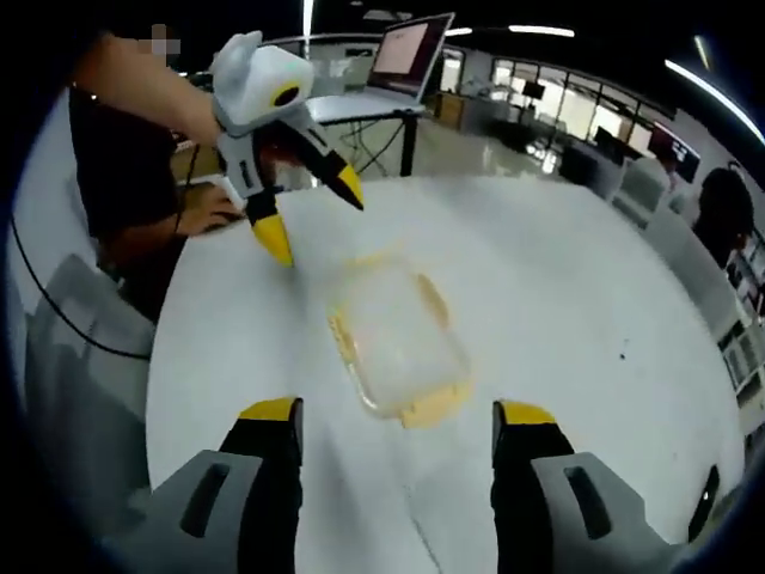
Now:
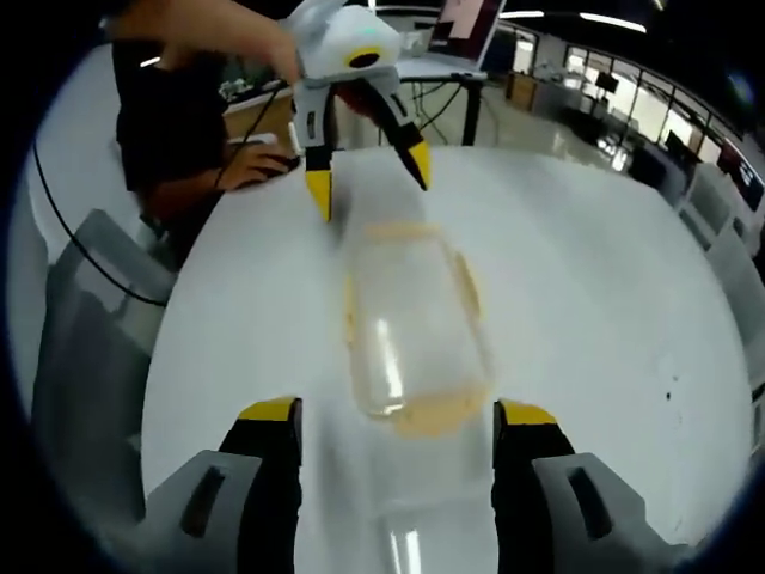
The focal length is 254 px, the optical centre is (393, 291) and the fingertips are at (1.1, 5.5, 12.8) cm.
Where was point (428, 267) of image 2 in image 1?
[397, 290]
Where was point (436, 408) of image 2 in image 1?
[429, 401]
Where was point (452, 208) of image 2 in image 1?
[405, 236]
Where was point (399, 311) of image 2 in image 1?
[379, 328]
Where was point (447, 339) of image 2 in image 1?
[426, 345]
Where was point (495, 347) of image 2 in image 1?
[468, 348]
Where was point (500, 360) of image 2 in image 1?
[474, 358]
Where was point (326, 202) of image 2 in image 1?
[284, 245]
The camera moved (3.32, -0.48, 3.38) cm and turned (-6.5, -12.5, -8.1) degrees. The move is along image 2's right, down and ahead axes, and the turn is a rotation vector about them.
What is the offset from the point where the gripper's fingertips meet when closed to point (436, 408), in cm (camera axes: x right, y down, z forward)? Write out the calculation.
Same point in image 1: (429, 401)
Lens distortion: small
With the camera's turn undone = (429, 401) rotated by (6.5, 12.5, 8.1) degrees = (471, 381)
Disparity in x = 471 - 436 = 35 px
Pixels from centre = 471 - 393 = 78 px
Depth = (focal length * move right - pixels from centre * move ahead) / disparity = (254 * 3.32 - 78 * 3.38) / 35 = (843.28 - 263.64) / 35 = 579.64 / 35 = 16.6 cm
Right of the camera ≈ 3.0 cm
Down from the camera ≈ 8.4 cm
Offset = (right, down, depth) - fingertips = (3.0, 8.4, 16.6) - (1.1, 5.5, 12.8) = (1.9, 2.9, 3.8) cm
Is that point where the fingertips would close? no
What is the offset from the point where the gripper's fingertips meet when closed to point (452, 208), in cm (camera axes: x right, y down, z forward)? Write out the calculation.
Same point in image 1: (405, 236)
Lens distortion: too large to triangulate
Depth by eye ≈ 29.4 cm
Right of the camera ≈ 7.2 cm
Down from the camera ≈ -10.1 cm
Offset = (right, down, depth) - fingertips = (7.2, -10.1, 29.4) - (1.1, 5.5, 12.8) = (6.1, -15.6, 16.6) cm
Is that point where the fingertips would close? no
